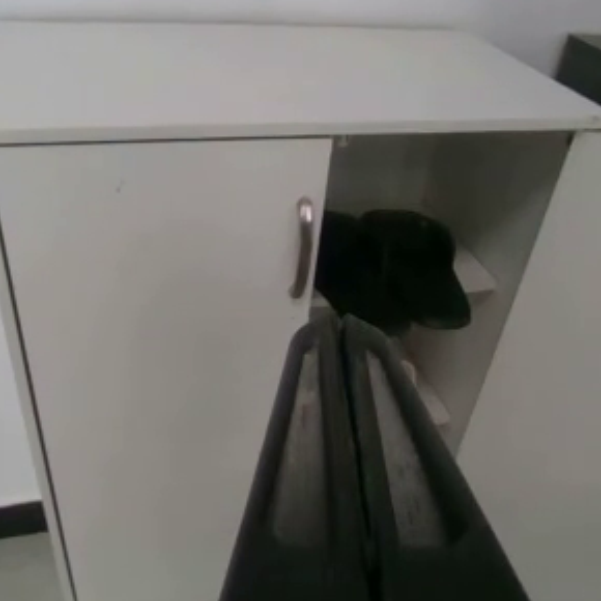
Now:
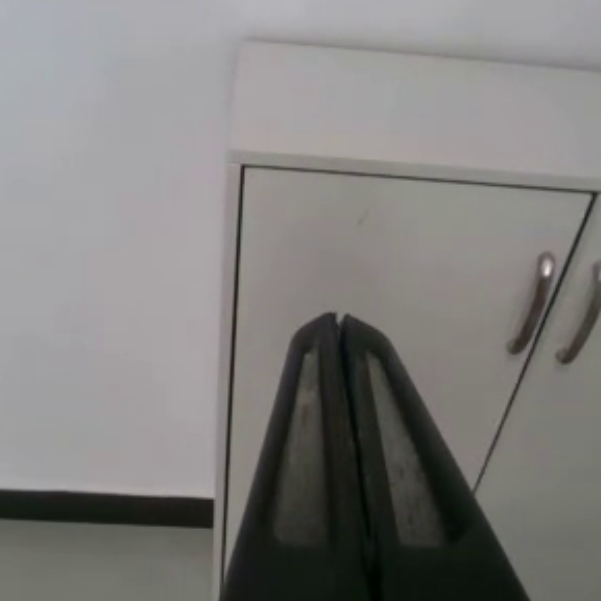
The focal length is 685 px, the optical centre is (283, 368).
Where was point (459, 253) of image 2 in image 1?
[221, 210]
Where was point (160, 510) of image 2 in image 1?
[7, 523]
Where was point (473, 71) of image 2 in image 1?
[225, 37]
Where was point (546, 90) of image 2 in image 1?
[294, 49]
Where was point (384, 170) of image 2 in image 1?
[127, 136]
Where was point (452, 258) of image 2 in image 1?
[216, 214]
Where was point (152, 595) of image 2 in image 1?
out of view
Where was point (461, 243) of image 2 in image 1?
[220, 199]
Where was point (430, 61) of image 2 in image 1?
[184, 30]
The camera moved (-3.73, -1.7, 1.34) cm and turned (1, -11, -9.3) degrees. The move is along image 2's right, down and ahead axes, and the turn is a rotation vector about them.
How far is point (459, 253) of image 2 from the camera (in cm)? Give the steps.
Same point in image 1: (221, 210)
Lens distortion: small
With the camera's turn undone = (221, 210) rotated by (-1, 11, 9.3) degrees = (378, 225)
Parallax in x = 378 - 459 = -81 px
Pixels from centre = 378 - 283 = 95 px
Depth = (focal length * move right - pixels from centre * move ahead) / parallax = (685 * (-3.73) - 95 * 1.34) / (-81) = (-2555.05 - 127.3) / (-81) = -2682.35 / (-81) = 33.1 cm
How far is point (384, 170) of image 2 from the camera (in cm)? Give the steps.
Same point in image 1: (127, 136)
Lens distortion: small
With the camera's turn undone = (127, 136) rotated by (-1, 11, 9.3) degrees = (298, 143)
Parallax in x = 298 - 384 = -86 px
Pixels from centre = 298 - 283 = 15 px
Depth = (focal length * move right - pixels from centre * move ahead) / parallax = (685 * (-3.73) - 15 * 1.34) / (-86) = (-2555.05 - 20.1) / (-86) = -2575.15 / (-86) = 29.9 cm
